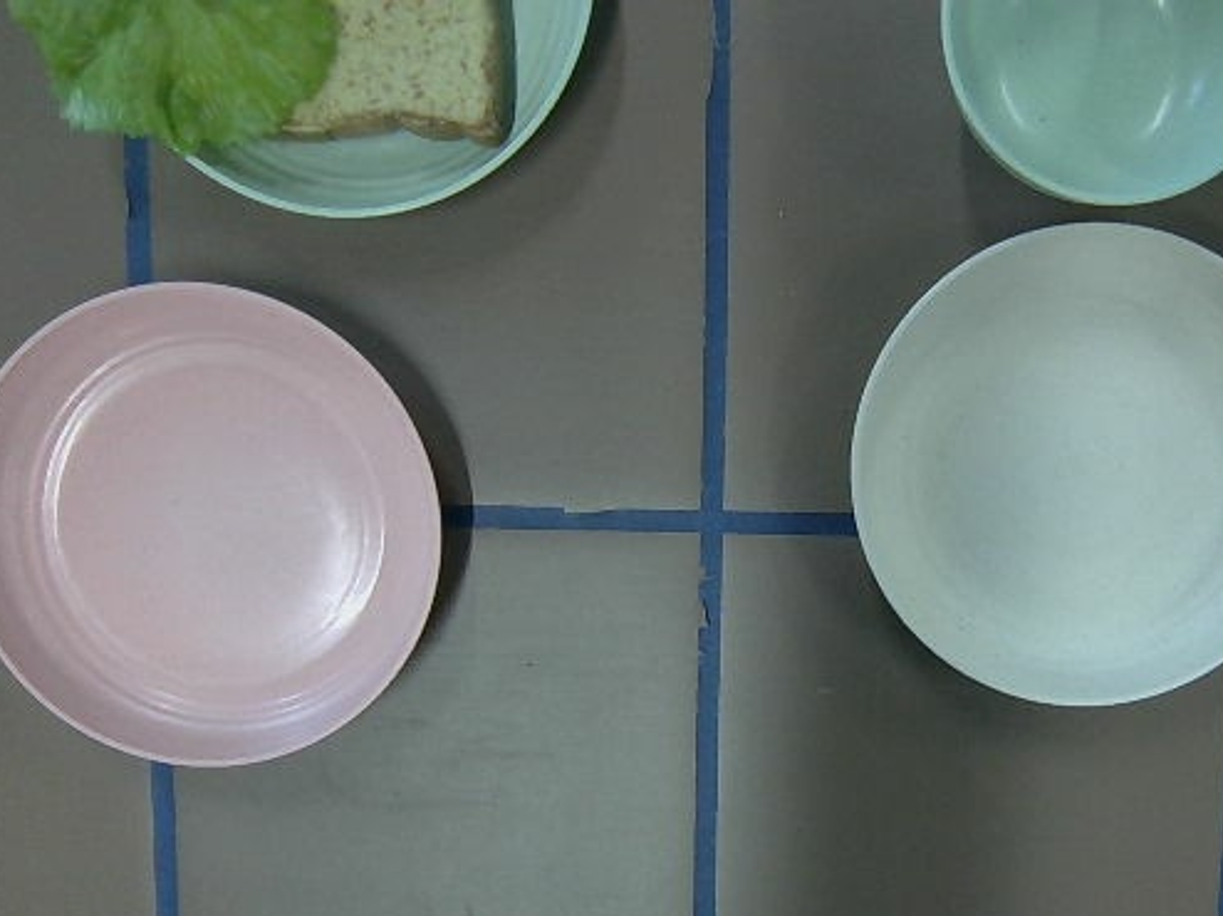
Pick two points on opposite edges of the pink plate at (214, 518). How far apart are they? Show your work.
True size ≈ 20.0 cm
Opposite edges: (212, 285), (212, 763)
Size in the image = 763 − 285 = 478 px
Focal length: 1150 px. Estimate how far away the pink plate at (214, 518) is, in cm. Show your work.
Distance = focal length × true size ÷ size in the image = 1150 × 20.0 ÷ 478 = 48.1 cm
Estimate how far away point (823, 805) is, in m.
0.52
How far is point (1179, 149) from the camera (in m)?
0.46
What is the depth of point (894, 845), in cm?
52.3
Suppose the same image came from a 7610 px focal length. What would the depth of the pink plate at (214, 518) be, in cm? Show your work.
Distance = focal length × true size ÷ size in the image = 7610 × 20.0 ÷ 478 = 318.4 cm
